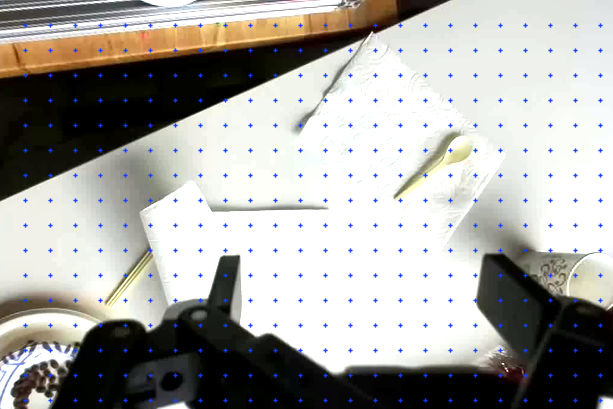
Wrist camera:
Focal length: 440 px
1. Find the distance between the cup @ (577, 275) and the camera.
63.4 cm.
